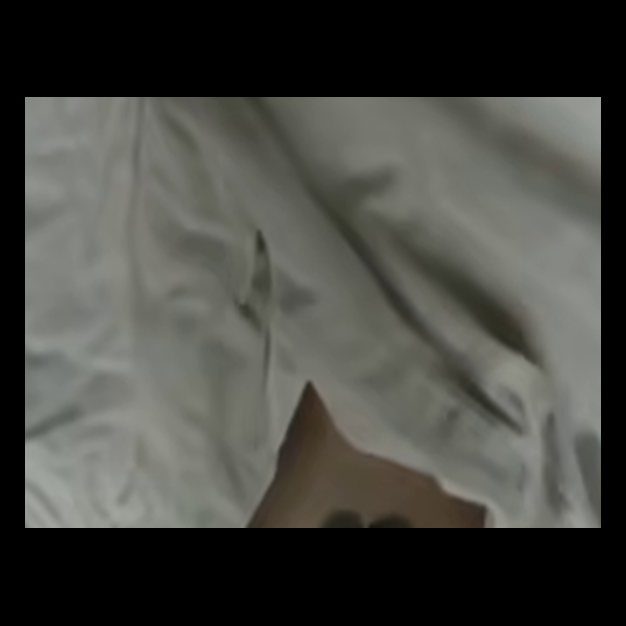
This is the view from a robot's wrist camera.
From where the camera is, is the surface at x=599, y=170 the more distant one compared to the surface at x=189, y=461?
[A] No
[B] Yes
A
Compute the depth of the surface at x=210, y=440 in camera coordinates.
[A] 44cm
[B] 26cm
B
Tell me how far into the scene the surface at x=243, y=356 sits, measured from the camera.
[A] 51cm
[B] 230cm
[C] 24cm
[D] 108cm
C
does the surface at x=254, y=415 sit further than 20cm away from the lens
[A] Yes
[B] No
A
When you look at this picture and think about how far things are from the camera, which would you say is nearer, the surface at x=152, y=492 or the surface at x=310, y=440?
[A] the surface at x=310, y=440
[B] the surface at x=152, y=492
A
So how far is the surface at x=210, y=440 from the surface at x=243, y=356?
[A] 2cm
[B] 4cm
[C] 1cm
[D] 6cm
B
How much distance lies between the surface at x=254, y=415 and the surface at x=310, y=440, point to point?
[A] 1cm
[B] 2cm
B
